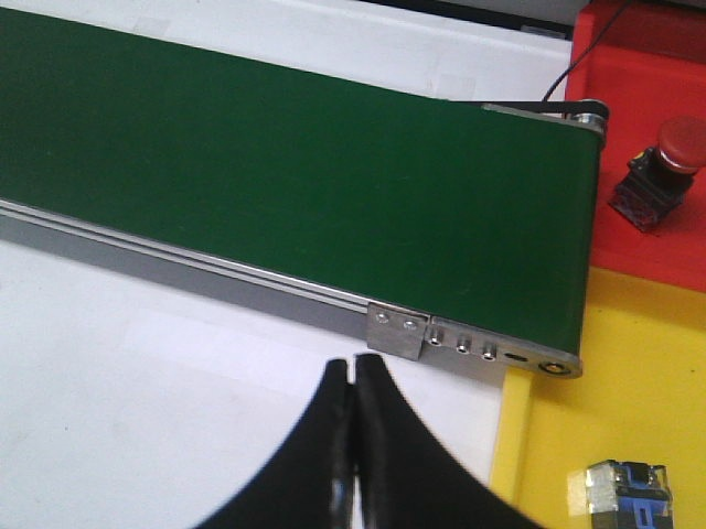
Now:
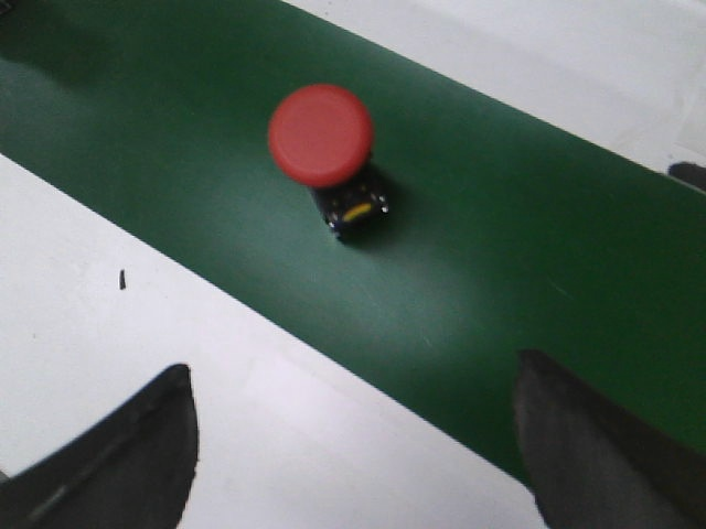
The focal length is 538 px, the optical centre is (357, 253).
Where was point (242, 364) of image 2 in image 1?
[119, 323]
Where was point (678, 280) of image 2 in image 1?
[428, 149]
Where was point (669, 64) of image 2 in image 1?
[418, 64]
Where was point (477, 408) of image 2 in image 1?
[307, 256]
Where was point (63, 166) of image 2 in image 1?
out of view
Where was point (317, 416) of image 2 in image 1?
[193, 349]
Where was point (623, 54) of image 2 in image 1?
[387, 62]
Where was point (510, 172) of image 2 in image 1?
[306, 106]
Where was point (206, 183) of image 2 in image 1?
[72, 150]
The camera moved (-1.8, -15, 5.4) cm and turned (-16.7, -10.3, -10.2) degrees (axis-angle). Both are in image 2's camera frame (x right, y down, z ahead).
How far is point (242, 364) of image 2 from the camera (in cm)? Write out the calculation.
Match in image 1: (119, 323)
Lens distortion: small
Corrected for the turn = (119, 323) rotated by (16.7, 10.3, 10.2) degrees = (230, 133)
Parallax in y = 133 - 364 = -231 px
Pixels from centre = 133 - 253 = -120 px
Depth = (focal length × move down - pixels from centre × move ahead) / parallax = (538 × (-15) - (-120) × 5.4) / (-231) = (-8070 - (-648)) / (-231) = -7422 / (-231) = 32.1 cm
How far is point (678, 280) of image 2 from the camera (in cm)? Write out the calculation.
Match in image 1: (428, 149)
Lens distortion: small
Corrected for the turn = (428, 149) rotated by (16.7, 10.3, 10.2) degrees = (579, -11)
Parallax in y = -11 - 280 = -291 px
Pixels from centre = -11 - 253 = -264 px
Depth = (focal length × move down - pixels from centre × move ahead) / parallax = (538 × (-15) - (-264) × 5.4) / (-291) = (-8070 - (-1425.6)) / (-291) = -6644.4 / (-291) = 22.8 cm
